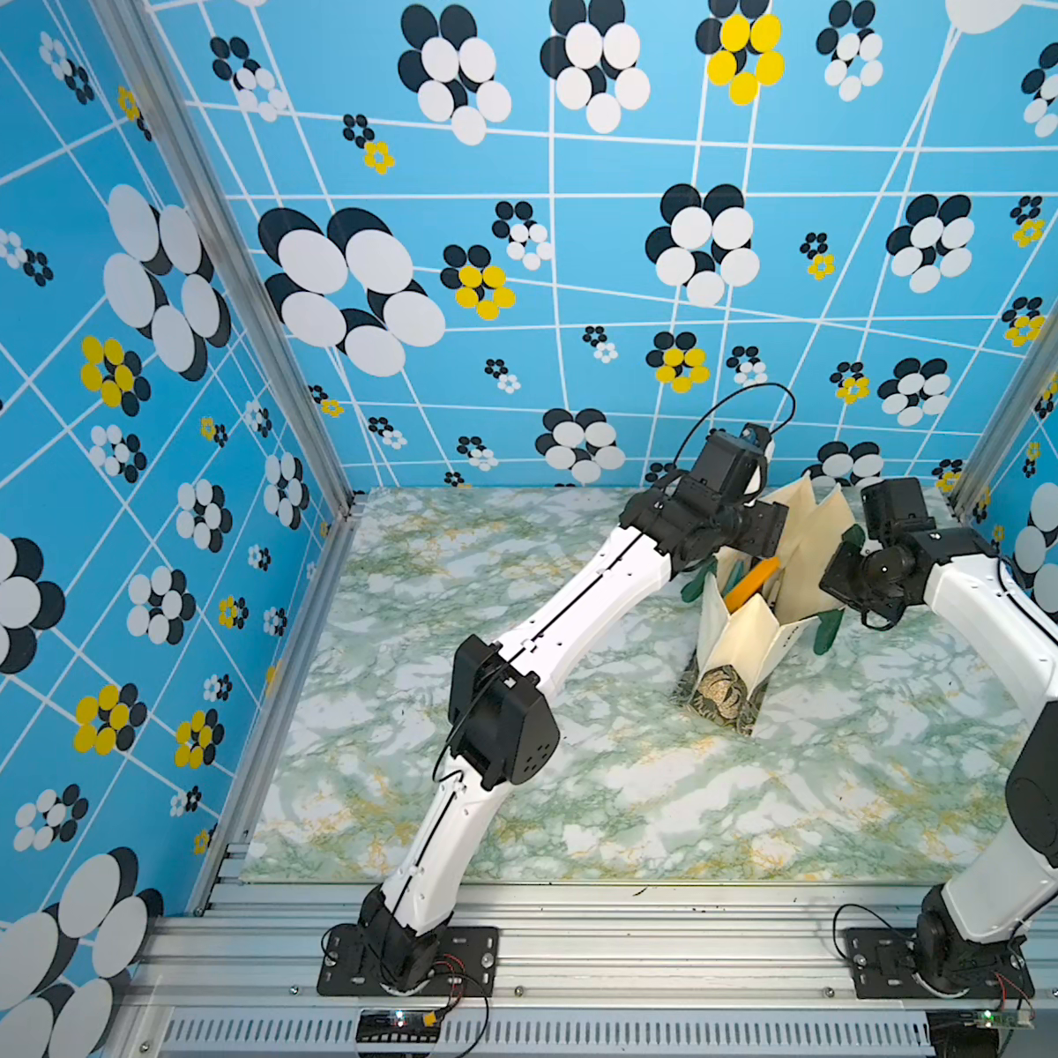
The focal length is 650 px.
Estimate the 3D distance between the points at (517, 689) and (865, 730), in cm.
61.1
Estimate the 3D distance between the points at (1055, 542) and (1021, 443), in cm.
18.7
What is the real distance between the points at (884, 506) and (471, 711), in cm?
49.5
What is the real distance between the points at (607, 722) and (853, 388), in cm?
67.9
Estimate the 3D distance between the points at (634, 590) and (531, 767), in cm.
18.8
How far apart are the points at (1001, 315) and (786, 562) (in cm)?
49.0
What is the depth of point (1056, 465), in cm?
101.2
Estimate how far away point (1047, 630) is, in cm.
52.7
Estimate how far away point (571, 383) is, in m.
1.087
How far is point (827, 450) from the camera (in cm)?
119.8
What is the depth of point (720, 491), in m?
0.669
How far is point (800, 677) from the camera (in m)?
0.995
